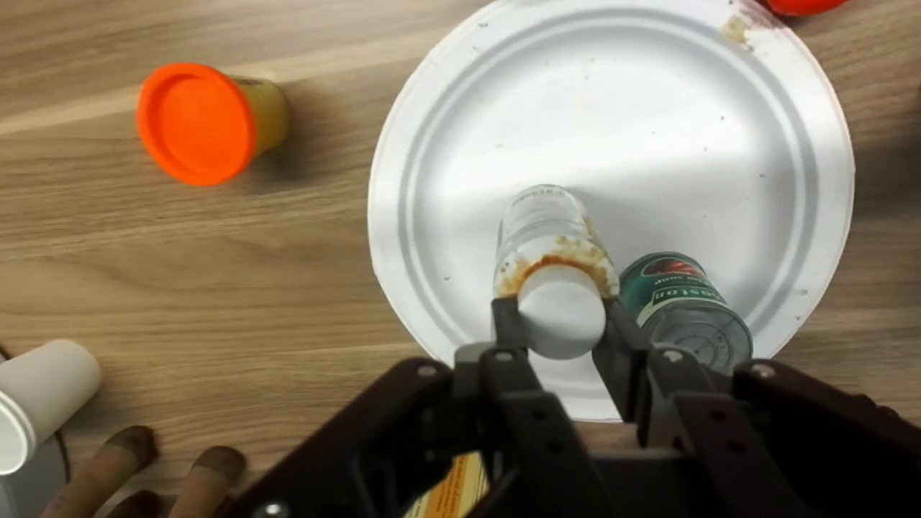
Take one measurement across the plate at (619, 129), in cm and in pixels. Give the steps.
True span ~ 21.2 cm
Edge pixels: (369, 184), (853, 173)
Span in pixels = sqrt((853 - 369)**2 + (184 - 173)**2) = 484 px
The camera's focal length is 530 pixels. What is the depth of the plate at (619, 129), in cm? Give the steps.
Depth = focal length * true span / span in pixels = 530 * 21.2 / 484 = 23.2 cm
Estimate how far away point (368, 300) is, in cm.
30.4
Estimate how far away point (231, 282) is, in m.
0.31
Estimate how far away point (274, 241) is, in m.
0.30
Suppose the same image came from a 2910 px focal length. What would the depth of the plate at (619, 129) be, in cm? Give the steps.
Depth = focal length * true span / span in pixels = 2910 * 21.2 / 484 = 127.5 cm
